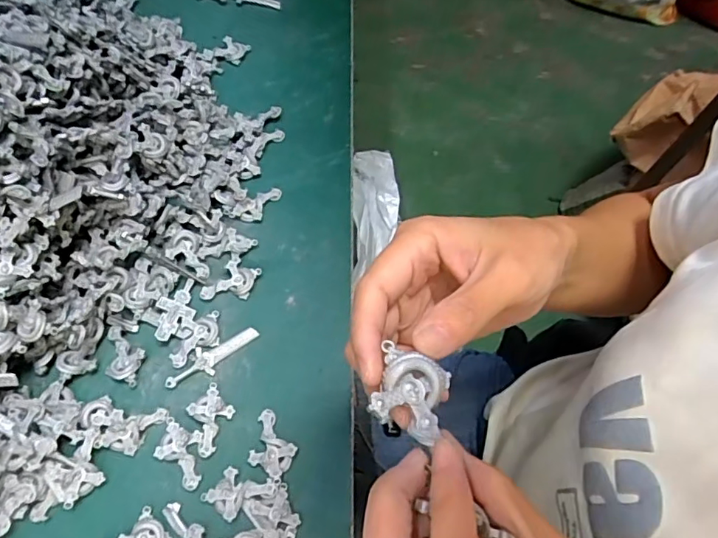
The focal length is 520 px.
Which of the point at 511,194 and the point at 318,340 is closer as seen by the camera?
the point at 318,340

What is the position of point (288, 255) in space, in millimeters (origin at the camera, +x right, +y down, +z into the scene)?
(-62, -12, 452)

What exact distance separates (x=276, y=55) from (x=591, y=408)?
472 mm

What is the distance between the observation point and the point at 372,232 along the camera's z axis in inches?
35.95

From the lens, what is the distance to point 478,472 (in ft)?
0.606

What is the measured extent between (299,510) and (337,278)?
0.182m

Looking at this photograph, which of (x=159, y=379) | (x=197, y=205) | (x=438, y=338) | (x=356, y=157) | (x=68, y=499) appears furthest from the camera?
(x=356, y=157)

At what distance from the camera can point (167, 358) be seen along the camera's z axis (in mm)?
402

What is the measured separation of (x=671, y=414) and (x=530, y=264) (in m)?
0.088

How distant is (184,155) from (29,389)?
0.234 metres

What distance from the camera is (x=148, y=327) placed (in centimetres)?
41.2

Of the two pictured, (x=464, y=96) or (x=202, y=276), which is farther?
(x=464, y=96)

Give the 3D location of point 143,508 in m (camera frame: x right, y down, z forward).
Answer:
(-0.149, 0.166, 0.352)

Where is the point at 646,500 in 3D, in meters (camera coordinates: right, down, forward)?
(0.121, 0.097, 0.225)

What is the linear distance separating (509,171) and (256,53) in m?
1.027

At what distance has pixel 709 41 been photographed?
1729mm

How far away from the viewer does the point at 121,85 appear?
0.469 m

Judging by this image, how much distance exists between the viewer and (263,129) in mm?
508

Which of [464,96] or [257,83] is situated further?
[464,96]

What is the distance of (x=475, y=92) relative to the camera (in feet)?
5.138

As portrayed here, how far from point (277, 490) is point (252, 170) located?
0.913ft

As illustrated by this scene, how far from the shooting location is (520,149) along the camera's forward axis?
151.2 cm

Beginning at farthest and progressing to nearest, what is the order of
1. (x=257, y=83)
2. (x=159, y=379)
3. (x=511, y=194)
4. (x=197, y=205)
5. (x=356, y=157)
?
(x=511, y=194)
(x=356, y=157)
(x=257, y=83)
(x=197, y=205)
(x=159, y=379)
